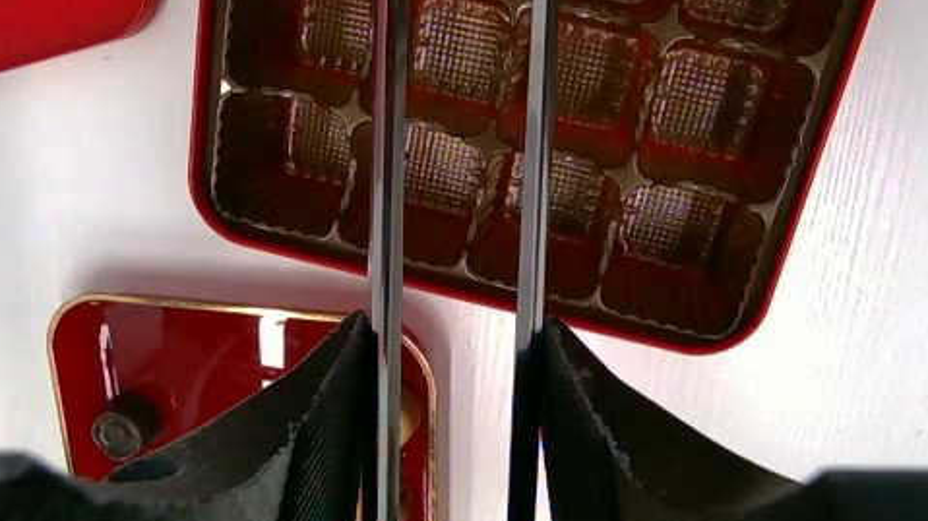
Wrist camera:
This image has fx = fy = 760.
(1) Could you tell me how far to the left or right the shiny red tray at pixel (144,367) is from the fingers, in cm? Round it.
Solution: 14 cm to the left.
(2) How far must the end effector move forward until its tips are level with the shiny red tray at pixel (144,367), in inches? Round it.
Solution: 3 in.
